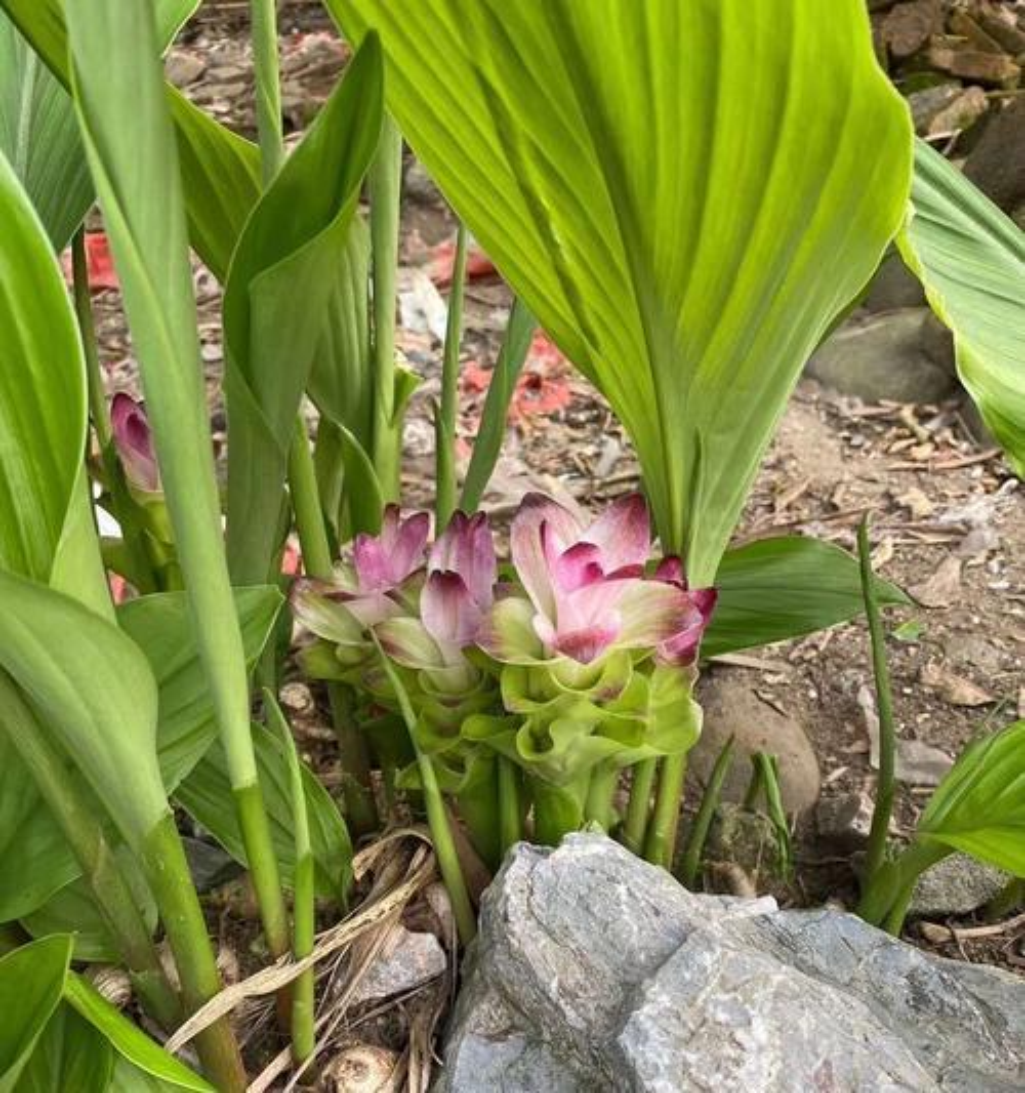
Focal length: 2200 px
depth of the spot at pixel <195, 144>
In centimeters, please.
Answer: ~100.0 centimeters
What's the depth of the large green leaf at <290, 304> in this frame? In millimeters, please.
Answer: ~872 millimeters
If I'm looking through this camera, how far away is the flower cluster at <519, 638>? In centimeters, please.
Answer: ~91.2 centimeters
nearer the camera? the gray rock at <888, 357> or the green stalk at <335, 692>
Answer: the green stalk
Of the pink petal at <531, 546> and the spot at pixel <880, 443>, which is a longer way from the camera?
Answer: the spot at pixel <880, 443>
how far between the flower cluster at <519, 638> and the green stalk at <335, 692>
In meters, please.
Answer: ~0.210 meters
